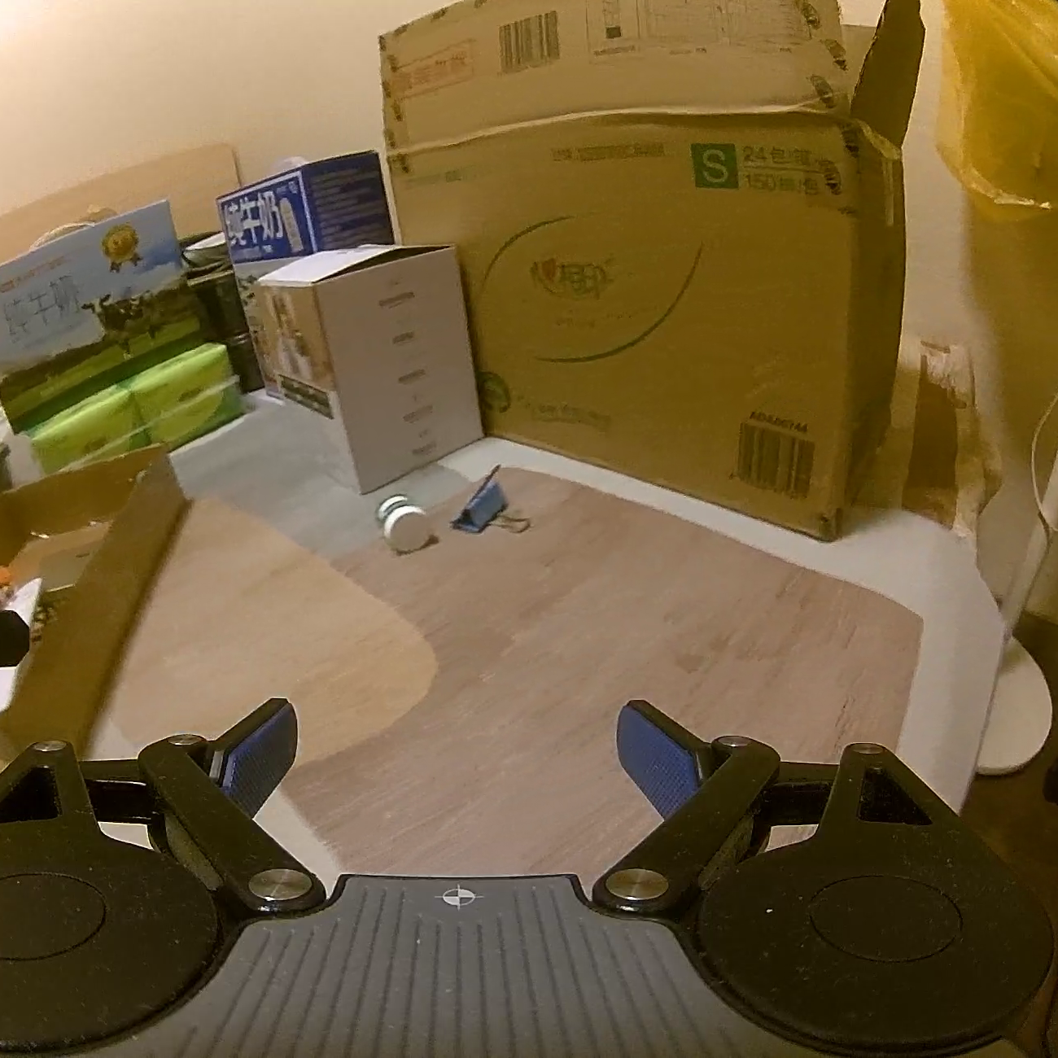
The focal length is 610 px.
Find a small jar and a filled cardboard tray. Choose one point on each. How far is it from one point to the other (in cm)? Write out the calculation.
Small jar: at (404, 523), depth: about 40.7 cm
Filled cardboard tray: at (130, 562), depth: about 41.1 cm
Gap across the image: about 21.2 cm
Depth gap = 41.1 - 40.7 = 0.4 cm
Total distance = sqrt(gap across the image^2 + depth gap^2) = sqrt(21.2^2 + 0.4^2) = 21.2 cm
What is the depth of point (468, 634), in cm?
34.6
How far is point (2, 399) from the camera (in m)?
0.53
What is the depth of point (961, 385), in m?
0.51
